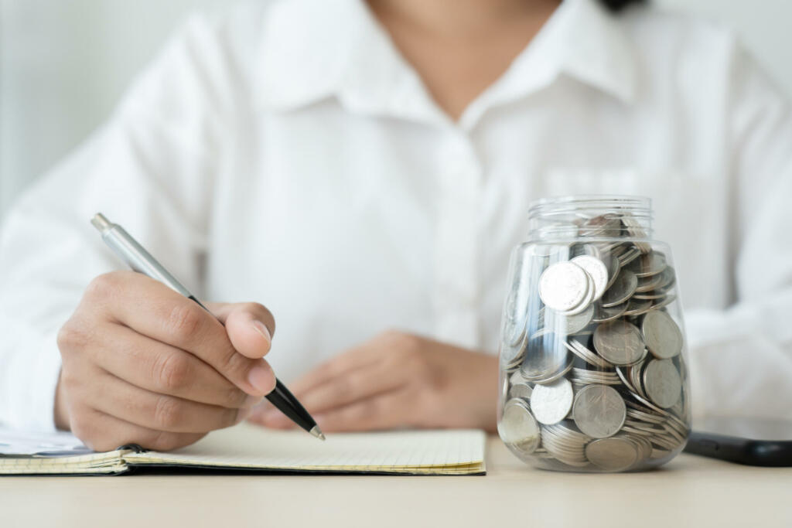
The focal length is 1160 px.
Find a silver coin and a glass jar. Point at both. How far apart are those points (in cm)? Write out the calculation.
Silver coin: pixel (599, 410), depth ≈ 48.0 cm
Glass jar: pixel (593, 341), depth ≈ 48.3 cm
Offset in the image plane ≈ 2.9 cm
Depth offset = 48.3 - 48.0 = 0.3 cm
Distance = sqrt(offset in the image plane^2 + depth offset^2) = sqrt(2.9^2 + 0.3^2) = 2.9 cm
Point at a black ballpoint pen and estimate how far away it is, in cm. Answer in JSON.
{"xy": [170, 281], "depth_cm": 55.2}
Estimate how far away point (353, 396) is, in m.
0.707
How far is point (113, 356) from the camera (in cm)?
54.1
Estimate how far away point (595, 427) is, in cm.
48.3
